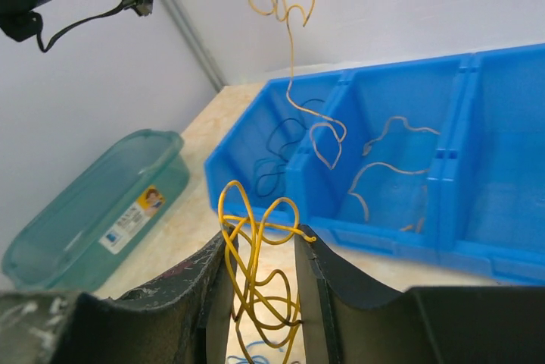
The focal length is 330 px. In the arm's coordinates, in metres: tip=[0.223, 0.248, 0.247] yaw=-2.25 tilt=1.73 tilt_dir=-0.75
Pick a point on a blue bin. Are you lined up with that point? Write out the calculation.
Blue bin: at (412, 90)
Spot straight below the gripper: below the picture
Offset right in the picture ~ 0.144 m
Offset up in the picture ~ 0.312 m
Picture right, in the arm's axes = (cos(yaw), sin(yaw)) = (cos(-2.25), sin(-2.25)) = (-0.628, -0.778)
Picture up, in the arm's axes = (-sin(yaw), cos(yaw)) = (0.778, -0.628)
Move = offset right * picture right + offset up * picture up = 0.144 * (-0.628, -0.778) + 0.312 * (0.778, -0.628) = (0.152, -0.308) m
Goal = tip + move = (0.223, 0.248) + (0.152, -0.308) = (0.375, -0.060) m
Length of the move = sqrt(0.152**2 + (-0.308)**2) = 0.343 m
Lined up (within 0.02 m)? 0.343 >= 0.02, so no
